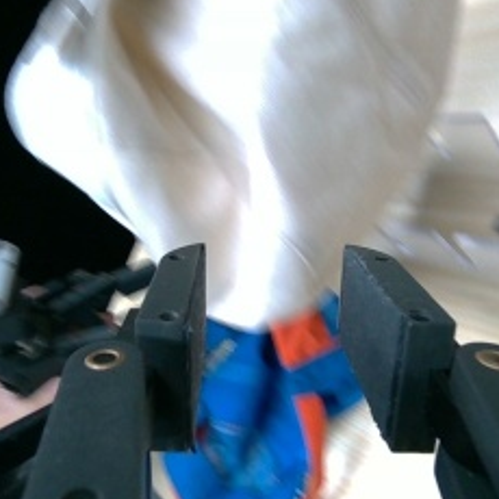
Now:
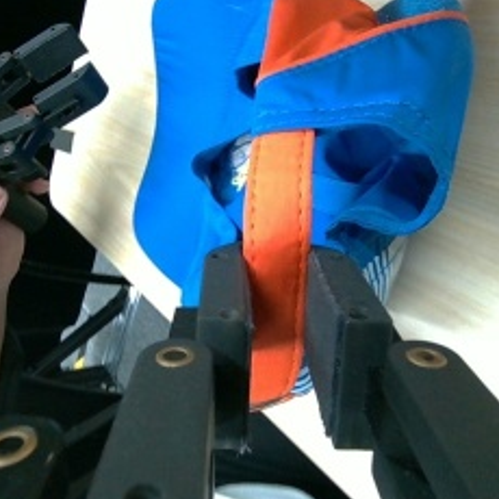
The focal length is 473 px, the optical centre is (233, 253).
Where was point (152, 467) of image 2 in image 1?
on the gripper
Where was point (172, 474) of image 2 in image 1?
on the gripper
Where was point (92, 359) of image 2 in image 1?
out of view
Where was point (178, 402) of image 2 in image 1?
on the gripper
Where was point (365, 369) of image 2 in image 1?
on the gripper
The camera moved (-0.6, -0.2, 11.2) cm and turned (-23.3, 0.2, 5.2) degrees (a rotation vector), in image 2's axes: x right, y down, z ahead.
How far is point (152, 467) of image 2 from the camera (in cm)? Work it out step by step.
Match in image 1: it moves with the camera, so can't triangulate
Estimated depth ≈ 5.0 cm
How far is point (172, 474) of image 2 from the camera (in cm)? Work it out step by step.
Match in image 1: it moves with the camera, so can't triangulate
Estimated depth ≈ 4.9 cm
